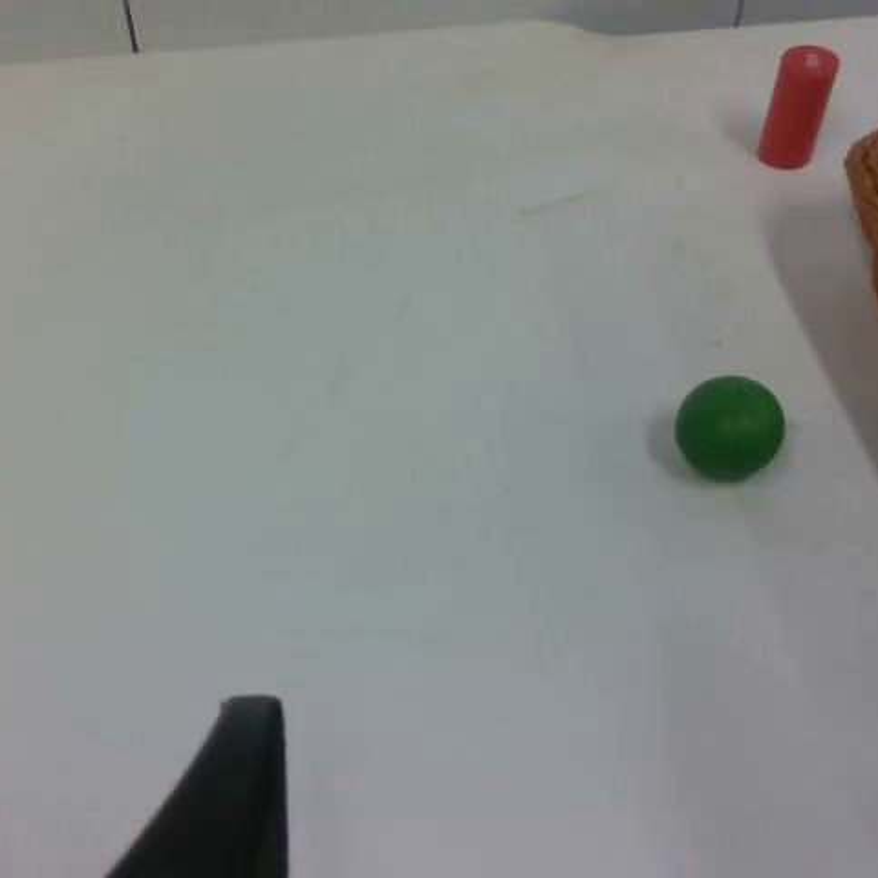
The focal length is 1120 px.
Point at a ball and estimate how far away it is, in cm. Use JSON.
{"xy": [727, 430], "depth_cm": 46.4}
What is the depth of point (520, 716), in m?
0.42
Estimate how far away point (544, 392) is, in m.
0.53
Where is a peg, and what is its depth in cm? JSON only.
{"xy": [798, 108], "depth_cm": 60.5}
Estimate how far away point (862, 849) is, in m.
0.38
